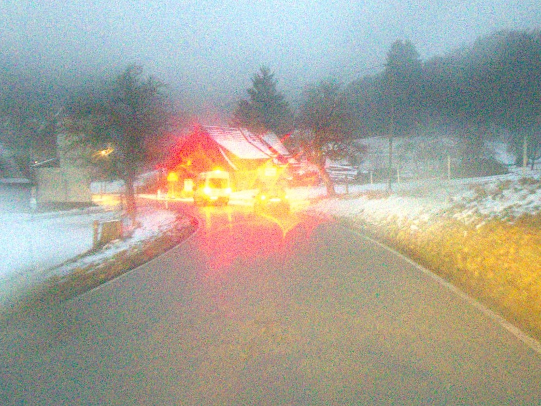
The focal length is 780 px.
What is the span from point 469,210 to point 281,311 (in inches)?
344

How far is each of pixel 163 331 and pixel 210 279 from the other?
470 centimetres

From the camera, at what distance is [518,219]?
12955 mm

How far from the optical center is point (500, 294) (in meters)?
9.97

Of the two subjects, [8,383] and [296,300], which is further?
[296,300]

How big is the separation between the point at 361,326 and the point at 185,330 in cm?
188

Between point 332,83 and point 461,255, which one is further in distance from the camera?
point 332,83

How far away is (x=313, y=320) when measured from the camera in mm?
8821

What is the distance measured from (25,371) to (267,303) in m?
3.92

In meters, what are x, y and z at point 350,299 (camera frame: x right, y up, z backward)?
(1.06, -1.23, -10.39)

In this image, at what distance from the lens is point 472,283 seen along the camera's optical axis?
11269 mm

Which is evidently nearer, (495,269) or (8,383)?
(8,383)

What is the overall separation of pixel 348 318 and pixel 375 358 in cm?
188

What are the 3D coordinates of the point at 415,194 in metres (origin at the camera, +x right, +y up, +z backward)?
(5.10, 0.28, -27.24)

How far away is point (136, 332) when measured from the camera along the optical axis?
847cm

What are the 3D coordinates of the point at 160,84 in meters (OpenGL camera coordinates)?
(-8.50, 8.82, -61.85)

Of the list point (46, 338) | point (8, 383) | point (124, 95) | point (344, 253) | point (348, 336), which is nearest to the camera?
point (8, 383)

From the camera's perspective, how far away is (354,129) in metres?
47.1

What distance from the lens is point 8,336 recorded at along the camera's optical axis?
8.59m

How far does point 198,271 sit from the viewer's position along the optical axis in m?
14.4

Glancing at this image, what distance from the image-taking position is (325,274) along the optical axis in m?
13.5

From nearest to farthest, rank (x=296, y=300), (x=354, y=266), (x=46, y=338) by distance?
(x=46, y=338), (x=296, y=300), (x=354, y=266)

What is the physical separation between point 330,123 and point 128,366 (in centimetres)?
4028
